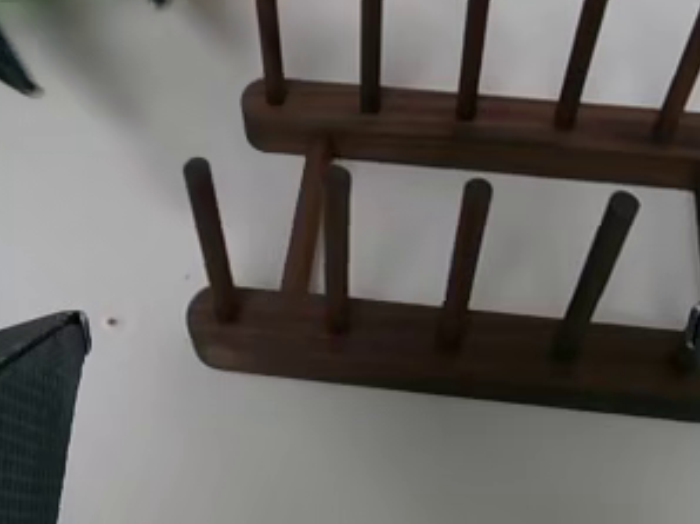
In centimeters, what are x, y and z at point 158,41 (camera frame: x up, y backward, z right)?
(9.3, -38.6, -8.1)

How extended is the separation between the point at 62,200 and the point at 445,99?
0.492ft

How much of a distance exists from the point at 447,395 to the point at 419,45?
158mm

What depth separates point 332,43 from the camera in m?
0.383

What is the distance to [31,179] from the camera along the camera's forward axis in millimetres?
349

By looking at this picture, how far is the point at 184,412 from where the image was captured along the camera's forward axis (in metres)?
0.298

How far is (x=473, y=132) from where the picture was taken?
346mm

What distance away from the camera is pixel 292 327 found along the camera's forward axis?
30.0 cm

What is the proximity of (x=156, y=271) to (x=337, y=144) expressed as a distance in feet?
0.276

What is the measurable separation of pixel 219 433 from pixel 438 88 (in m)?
0.166

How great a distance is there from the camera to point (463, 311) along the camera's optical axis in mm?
282

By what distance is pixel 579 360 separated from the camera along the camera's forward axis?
29.5 centimetres

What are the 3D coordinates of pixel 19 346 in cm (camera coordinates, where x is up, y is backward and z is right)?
(-0.8, -8.4, -3.1)

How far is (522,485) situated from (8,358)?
22.5 centimetres

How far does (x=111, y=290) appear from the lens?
0.324 metres

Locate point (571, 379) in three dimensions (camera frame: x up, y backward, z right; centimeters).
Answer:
(-3.6, -29.1, 6.8)

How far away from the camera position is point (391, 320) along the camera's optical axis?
0.998ft

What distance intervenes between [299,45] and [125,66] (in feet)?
0.238
